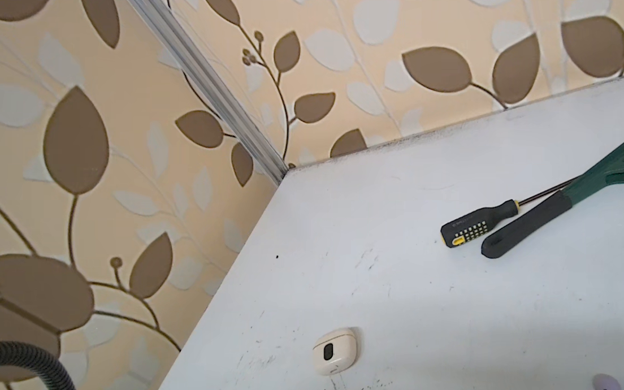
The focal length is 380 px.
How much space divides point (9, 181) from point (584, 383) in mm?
703

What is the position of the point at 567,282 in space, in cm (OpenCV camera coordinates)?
(24.3, 7.8, 32.0)

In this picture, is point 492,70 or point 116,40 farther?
point 116,40

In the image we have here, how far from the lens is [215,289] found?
2.540ft

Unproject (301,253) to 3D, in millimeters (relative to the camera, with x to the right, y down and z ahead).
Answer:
(-12, 90, 620)

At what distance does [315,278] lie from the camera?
1.819ft

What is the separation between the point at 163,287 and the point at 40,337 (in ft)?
0.564

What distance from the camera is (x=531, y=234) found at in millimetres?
381

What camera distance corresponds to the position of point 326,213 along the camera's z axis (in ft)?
2.164

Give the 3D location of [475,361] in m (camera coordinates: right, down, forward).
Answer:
(0.153, 0.147, 0.324)

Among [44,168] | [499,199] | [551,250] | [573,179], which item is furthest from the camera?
[44,168]

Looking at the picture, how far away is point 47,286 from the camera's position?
592 millimetres

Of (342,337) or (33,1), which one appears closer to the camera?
(342,337)

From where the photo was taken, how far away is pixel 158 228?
28.32 inches

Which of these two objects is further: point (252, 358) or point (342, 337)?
point (252, 358)

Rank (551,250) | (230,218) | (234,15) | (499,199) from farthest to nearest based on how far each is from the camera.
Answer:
(230,218) → (234,15) → (499,199) → (551,250)

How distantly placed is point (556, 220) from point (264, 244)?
485 mm

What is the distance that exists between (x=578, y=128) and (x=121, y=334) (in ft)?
2.379

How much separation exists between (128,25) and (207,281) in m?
0.435

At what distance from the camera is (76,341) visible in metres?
0.601

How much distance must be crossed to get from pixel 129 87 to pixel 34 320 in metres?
0.366

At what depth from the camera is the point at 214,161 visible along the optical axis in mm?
829

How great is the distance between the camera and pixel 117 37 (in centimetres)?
73.2
